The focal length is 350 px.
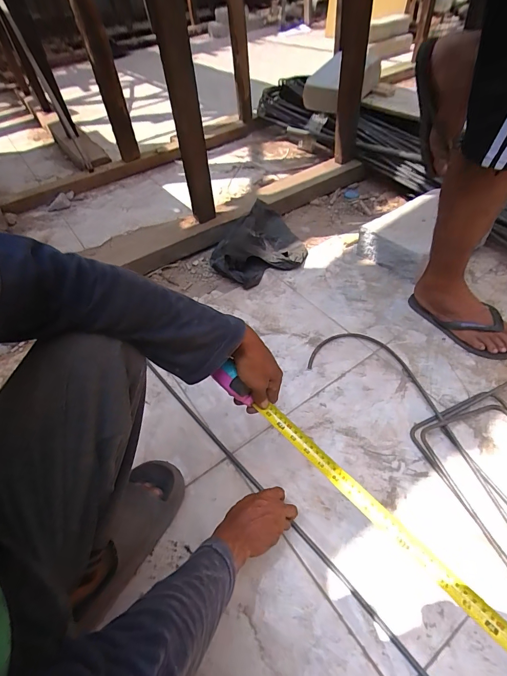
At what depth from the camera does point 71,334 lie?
14.12 inches

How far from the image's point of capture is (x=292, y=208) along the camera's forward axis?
1.254 meters

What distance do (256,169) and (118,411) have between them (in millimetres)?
1420

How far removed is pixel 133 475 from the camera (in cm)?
62.9

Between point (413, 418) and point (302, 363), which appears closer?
point (413, 418)

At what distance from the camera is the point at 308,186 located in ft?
4.260

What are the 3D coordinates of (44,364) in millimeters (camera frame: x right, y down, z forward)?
(-214, 27, 362)

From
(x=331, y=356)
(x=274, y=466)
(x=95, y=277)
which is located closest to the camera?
(x=95, y=277)

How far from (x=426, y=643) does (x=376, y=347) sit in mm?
518

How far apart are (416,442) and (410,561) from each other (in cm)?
20.0

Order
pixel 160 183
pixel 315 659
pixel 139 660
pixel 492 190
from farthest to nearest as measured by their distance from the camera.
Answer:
pixel 160 183 > pixel 492 190 > pixel 315 659 > pixel 139 660

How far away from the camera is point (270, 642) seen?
0.491m

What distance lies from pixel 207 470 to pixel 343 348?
40.3cm

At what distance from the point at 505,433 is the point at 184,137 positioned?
1040mm

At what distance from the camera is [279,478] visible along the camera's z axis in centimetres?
63.5

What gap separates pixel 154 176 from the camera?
159.3 centimetres

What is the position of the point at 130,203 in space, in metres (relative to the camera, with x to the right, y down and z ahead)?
(-0.511, -0.558, 1.468)

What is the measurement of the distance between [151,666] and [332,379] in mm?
580

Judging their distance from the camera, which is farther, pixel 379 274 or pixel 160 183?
pixel 160 183

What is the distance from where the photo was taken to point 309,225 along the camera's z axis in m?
1.206

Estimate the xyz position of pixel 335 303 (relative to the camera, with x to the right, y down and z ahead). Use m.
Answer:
(0.214, -0.090, 0.922)

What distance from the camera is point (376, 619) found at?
495 millimetres
